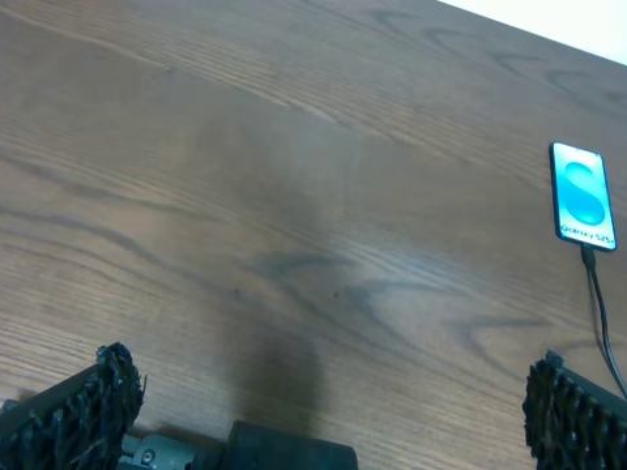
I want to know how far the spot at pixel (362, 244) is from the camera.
Roughly 454 millimeters
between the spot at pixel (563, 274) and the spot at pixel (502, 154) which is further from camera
The spot at pixel (502, 154)
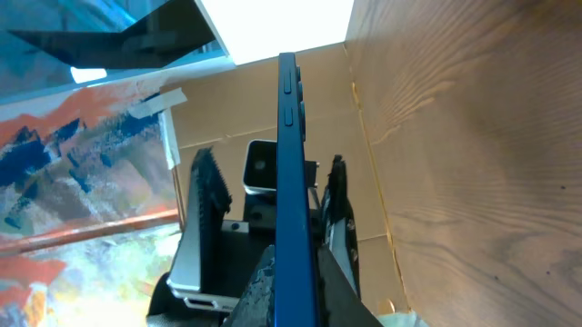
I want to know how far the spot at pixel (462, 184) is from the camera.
Roughly 408 millimeters
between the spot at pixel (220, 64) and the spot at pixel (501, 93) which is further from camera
The spot at pixel (220, 64)
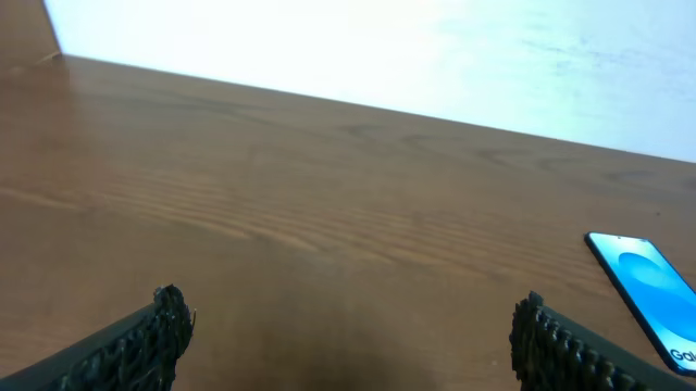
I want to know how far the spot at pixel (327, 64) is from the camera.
Roughly 579 millimeters
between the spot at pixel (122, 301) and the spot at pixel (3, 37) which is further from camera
The spot at pixel (3, 37)
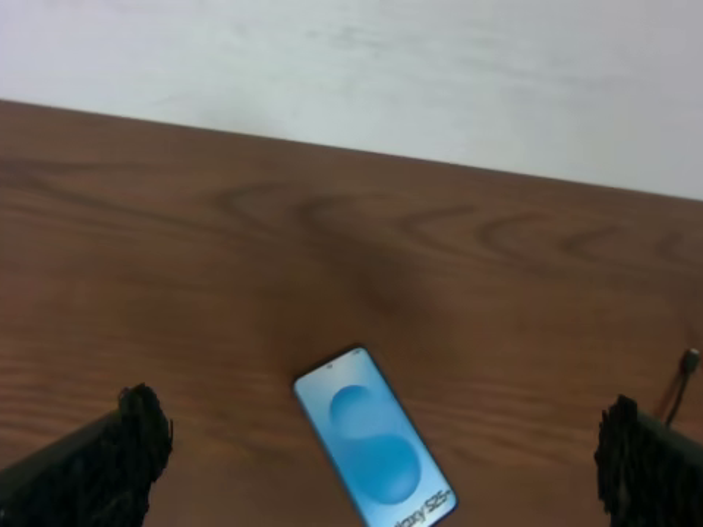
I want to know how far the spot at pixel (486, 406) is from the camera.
Roughly 437 millimeters
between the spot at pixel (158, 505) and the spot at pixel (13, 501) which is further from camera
The spot at pixel (158, 505)
